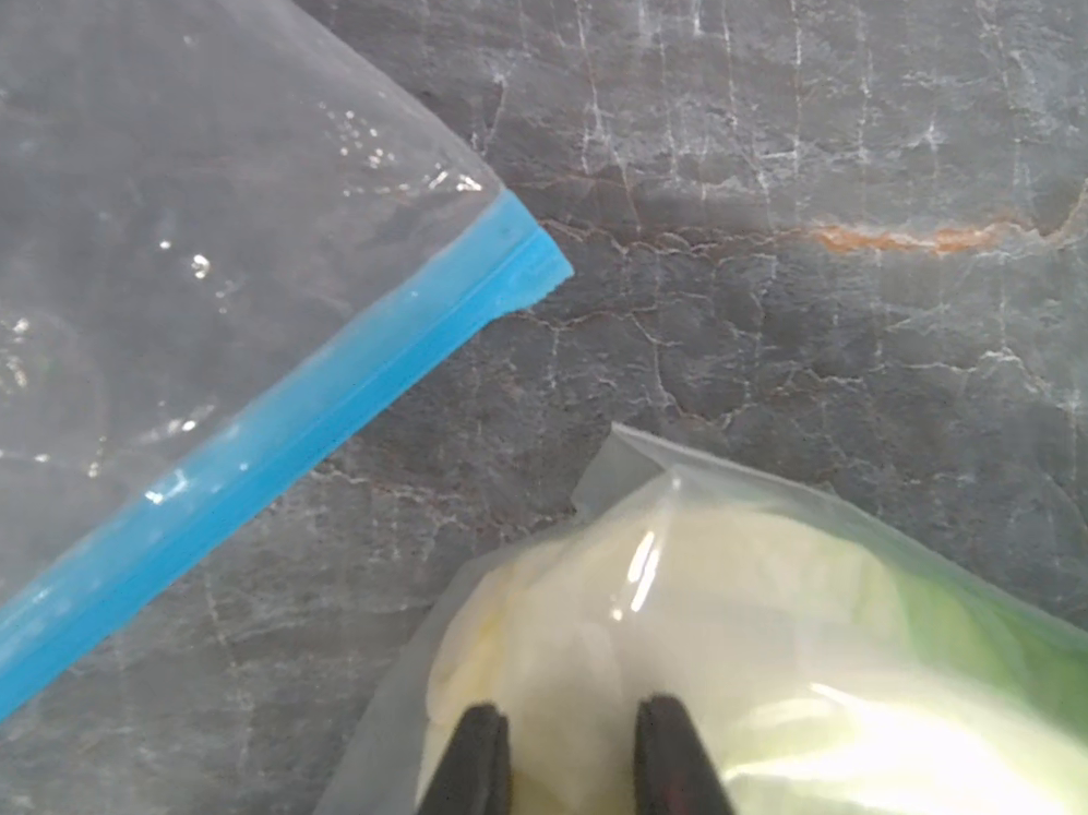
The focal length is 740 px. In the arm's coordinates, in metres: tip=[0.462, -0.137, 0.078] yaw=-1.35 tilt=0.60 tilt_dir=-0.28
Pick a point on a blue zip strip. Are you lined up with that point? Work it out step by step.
Blue zip strip: pixel (494, 273)
Where the gripper would land, going straight down: (469, 603)
Gap right in the image ≈ -0.005 m, after correcting for the viewing angle (in raw pixels, the point is right of the landing spot)
Gap up in the image ≈ 0.059 m
Image right, in the arm's axes = (cos(yaw), sin(yaw)) = (cos(-1.35), sin(-1.35)) = (0.219, -0.976)
Image up, in the arm's axes = (-sin(yaw), cos(yaw)) = (0.976, 0.219)
Move = gap right × image right + gap up × image up = -0.005 × (0.219, -0.976) + 0.059 × (0.976, 0.219) = (0.056, 0.018) m
Goal = tip + move = (0.462, -0.137) + (0.056, 0.018) = (0.518, -0.119) m
Length of the move = √(0.056² + 0.018²) = 0.059 m
Lined up (within 0.02 m)? 0.059 ≥ 0.02, so no
